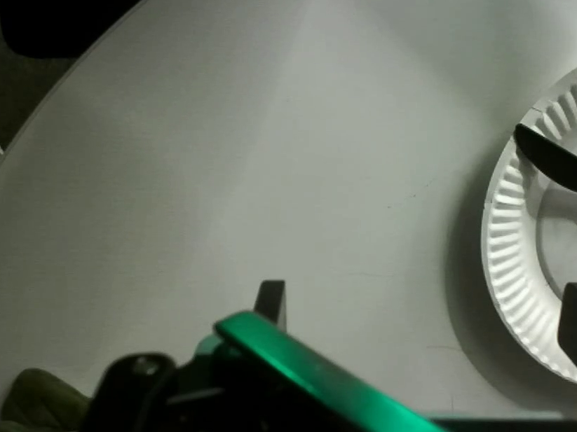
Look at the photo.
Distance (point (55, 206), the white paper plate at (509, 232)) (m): 0.287
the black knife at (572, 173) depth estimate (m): 0.303
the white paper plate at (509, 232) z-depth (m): 0.308
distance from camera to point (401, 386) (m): 0.342
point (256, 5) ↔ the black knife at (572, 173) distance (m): 0.219
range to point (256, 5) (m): 0.320
